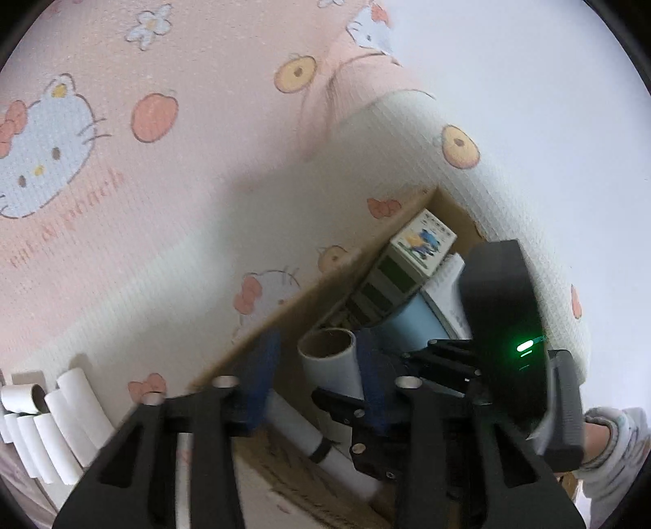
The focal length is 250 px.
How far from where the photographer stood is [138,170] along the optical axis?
0.236 meters

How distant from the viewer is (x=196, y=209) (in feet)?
1.053

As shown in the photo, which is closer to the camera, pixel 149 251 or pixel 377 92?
pixel 377 92

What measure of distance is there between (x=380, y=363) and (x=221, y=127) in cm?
34.1

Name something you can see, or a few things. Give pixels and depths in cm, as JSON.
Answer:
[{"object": "pink cartoon-cat mat", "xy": [122, 163], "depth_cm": 21.3}, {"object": "box", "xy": [284, 313], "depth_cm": 13.5}, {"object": "long white roll", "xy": [322, 447], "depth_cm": 22.4}]

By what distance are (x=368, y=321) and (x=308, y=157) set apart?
277 mm

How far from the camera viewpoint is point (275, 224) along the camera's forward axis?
36.5cm

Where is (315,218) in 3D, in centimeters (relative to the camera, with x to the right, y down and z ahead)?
(-1.0, -8.4, 39.0)

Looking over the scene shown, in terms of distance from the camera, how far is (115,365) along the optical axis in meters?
0.214

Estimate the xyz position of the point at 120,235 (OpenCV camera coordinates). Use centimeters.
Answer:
(-27.1, -4.9, 25.3)

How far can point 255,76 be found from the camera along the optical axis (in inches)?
10.07

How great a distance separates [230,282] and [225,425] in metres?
0.266

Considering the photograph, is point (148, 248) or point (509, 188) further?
point (148, 248)

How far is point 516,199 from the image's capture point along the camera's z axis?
0.218m

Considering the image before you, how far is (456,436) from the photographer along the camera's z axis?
0.216ft

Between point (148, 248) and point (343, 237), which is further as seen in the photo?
point (343, 237)

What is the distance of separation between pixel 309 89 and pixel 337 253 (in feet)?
0.847

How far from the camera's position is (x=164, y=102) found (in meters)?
0.203
